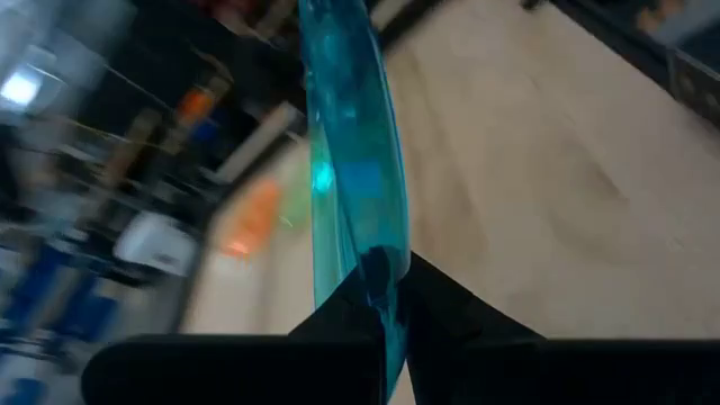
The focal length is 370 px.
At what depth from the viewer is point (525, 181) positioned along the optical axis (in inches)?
11.58

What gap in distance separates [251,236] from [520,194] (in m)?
0.489

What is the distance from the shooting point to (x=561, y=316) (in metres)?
0.225

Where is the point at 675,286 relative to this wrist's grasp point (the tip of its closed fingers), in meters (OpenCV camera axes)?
(0.157, 0.024, 0.083)

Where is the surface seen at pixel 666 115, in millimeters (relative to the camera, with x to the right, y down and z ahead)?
(202, -61, 240)

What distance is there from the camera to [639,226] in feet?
0.719

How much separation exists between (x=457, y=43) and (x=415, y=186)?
8.76 inches

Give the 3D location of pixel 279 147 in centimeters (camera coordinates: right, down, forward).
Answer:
(-17.8, -12.5, 77.8)

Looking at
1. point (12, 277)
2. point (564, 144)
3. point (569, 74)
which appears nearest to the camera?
point (564, 144)

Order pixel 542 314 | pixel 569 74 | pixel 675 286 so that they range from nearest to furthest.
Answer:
pixel 675 286, pixel 542 314, pixel 569 74

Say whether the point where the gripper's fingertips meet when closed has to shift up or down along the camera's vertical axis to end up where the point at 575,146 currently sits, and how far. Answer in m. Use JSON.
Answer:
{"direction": "up", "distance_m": 0.065}

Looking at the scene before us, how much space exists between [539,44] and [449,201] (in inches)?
7.31

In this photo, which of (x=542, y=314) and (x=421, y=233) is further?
(x=421, y=233)

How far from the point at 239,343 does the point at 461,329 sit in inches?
1.55

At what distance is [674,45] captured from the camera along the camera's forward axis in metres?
0.255

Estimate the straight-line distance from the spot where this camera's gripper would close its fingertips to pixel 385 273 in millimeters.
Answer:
25

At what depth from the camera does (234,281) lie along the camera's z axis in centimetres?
60.8

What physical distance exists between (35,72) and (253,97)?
3.780m

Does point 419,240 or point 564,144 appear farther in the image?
point 419,240

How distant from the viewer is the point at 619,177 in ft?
0.796

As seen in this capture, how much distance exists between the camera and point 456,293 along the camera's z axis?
0.075 m

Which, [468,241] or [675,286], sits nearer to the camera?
[675,286]

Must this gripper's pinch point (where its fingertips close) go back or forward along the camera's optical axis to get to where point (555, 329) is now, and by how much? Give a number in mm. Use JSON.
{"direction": "forward", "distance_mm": 115}

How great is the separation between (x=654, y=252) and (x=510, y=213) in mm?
99

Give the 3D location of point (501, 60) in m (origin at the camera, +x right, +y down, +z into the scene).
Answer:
(0.150, -0.159, 0.394)

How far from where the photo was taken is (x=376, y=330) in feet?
0.200

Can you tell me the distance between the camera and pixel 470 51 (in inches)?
17.60
